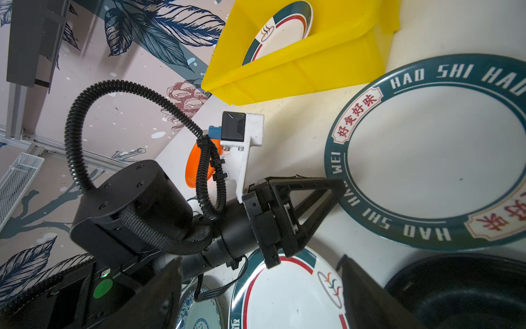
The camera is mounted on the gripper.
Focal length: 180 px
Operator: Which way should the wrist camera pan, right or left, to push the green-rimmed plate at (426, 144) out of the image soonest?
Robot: left
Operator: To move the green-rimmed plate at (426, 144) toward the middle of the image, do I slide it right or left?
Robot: left
